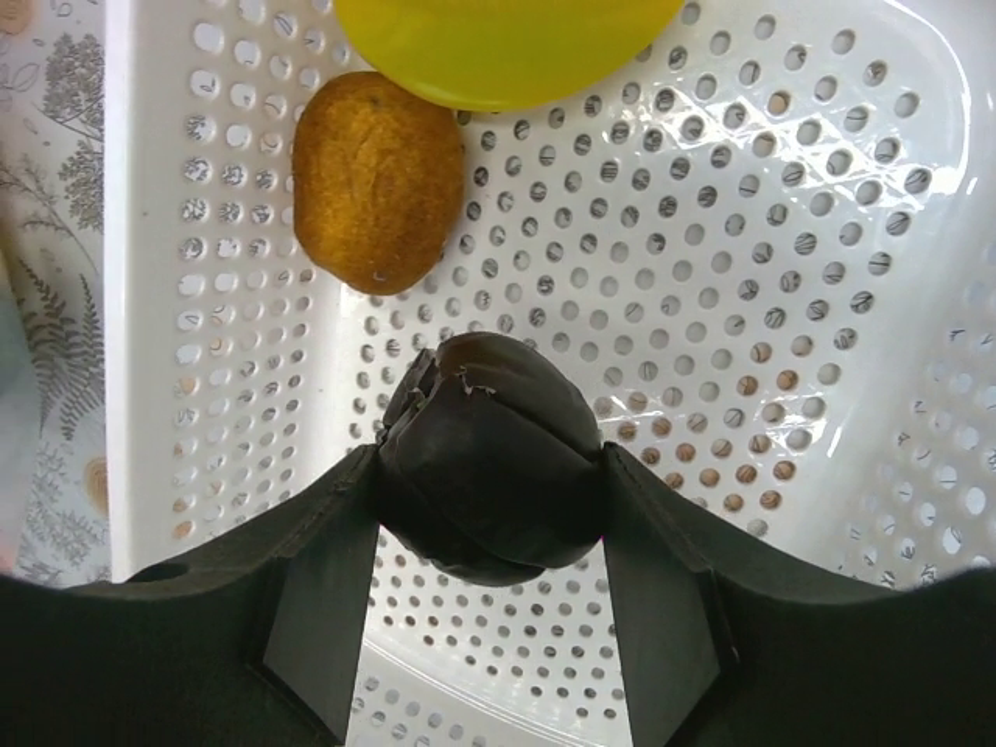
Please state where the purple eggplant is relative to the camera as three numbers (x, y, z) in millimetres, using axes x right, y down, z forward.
(-2, 22, 122)
